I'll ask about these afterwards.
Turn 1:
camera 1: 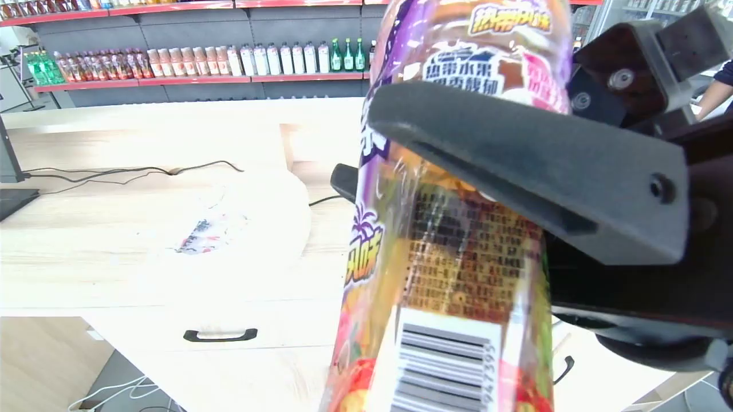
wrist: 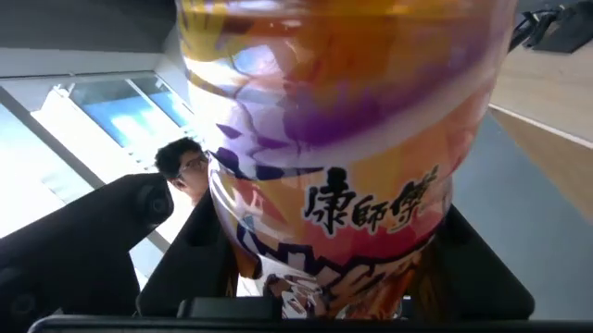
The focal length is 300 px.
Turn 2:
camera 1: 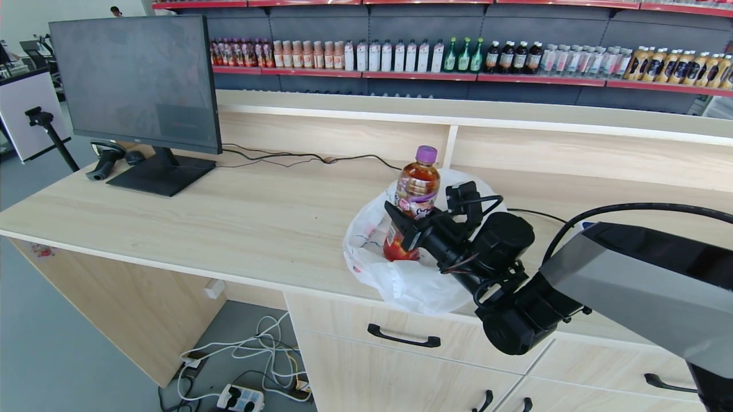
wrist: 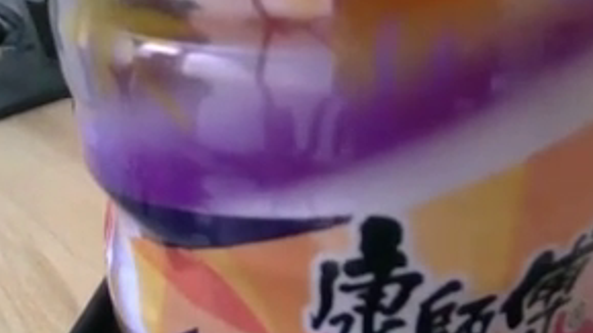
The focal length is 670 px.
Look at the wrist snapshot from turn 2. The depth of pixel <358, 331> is 60 millimetres.
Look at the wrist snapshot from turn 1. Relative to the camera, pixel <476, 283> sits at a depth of 70 millimetres.
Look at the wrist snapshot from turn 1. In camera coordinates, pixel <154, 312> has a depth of 64 millimetres.
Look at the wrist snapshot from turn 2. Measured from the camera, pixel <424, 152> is 53 millimetres away.
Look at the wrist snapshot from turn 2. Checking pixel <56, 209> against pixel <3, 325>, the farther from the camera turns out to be pixel <56, 209>.
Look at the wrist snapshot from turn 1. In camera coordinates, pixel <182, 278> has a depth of 71 millimetres.
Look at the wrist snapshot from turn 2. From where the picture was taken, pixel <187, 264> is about 63 millimetres away.
